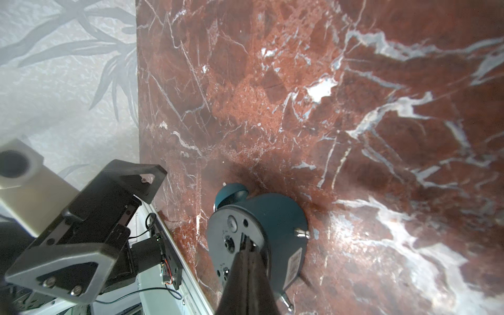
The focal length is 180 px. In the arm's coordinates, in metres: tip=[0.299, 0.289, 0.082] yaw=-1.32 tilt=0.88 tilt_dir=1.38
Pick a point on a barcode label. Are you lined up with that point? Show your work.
Barcode label: at (294, 260)
Spot straight below the gripper: (315, 216)
Error right in the image ≈ -0.003 m
Error up in the image ≈ -0.029 m
Image right, in the arm's axes = (cos(yaw), sin(yaw)) = (cos(-1.32), sin(-1.32)) = (0.248, -0.969)
Image up, in the arm's axes = (-sin(yaw), cos(yaw)) = (0.969, 0.248)
Move = error right × image right + error up × image up = -0.003 × (0.248, -0.969) + (-0.029) × (0.969, 0.248) = (-0.029, -0.004) m
Goal = tip + move = (0.299, 0.289) + (-0.029, -0.004) = (0.270, 0.285) m
Length of the move = √((-0.029)² + (-0.004)²) = 0.029 m
Lined up (within 0.02 m)? 0.029 ≥ 0.02, so no
